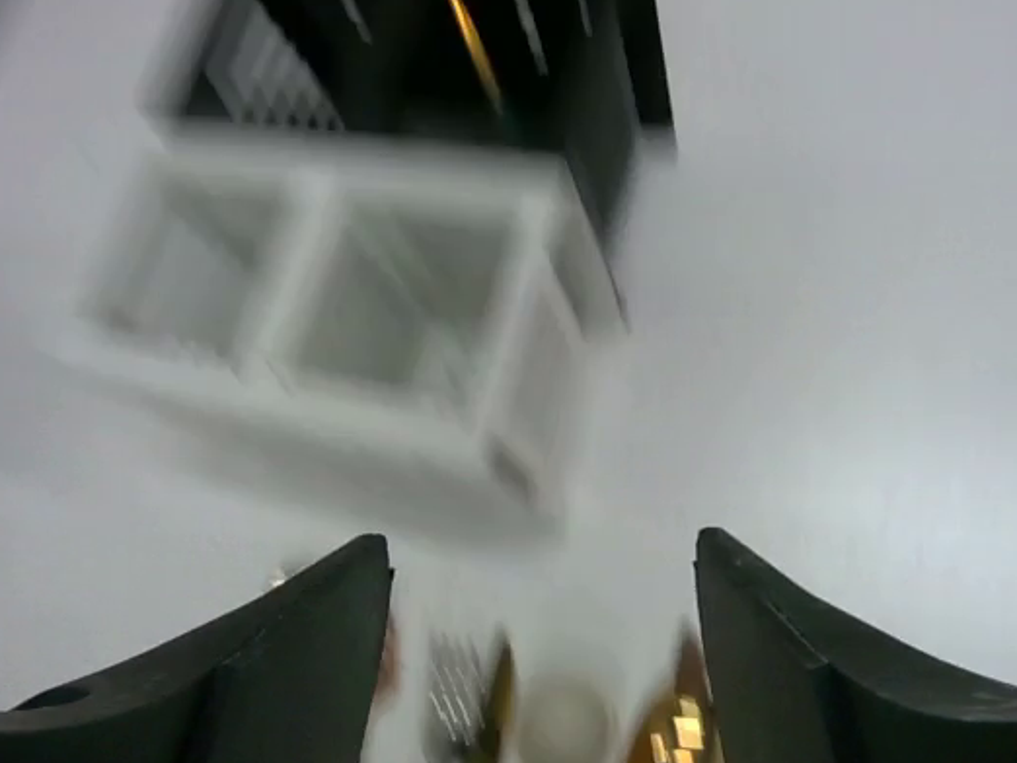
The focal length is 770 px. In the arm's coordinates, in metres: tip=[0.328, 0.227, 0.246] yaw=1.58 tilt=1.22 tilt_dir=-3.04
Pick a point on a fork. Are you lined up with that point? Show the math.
Fork: at (454, 699)
Going straight down, the gripper lands at: (675, 641)
Offset right in the image ≈ -0.107 m
Offset up in the image ≈ -0.025 m
Image right, in the arm's axes = (cos(yaw), sin(yaw)) = (cos(1.58), sin(1.58)) = (-0.009, 1.000)
Image up, in the arm's axes = (-sin(yaw), cos(yaw)) = (-1.000, -0.009)
Move = offset right * image right + offset up * image up = -0.107 * (-0.009, 1.000) + (-0.025) * (-1.000, -0.009) = (0.026, -0.107) m
Target = tip + move = (0.328, 0.227) + (0.026, -0.107) = (0.354, 0.120) m
Length of the move = sqrt(0.026^2 + (-0.107)^2) = 0.110 m
Lined up (within 0.02 m)? 0.110 >= 0.02, so no
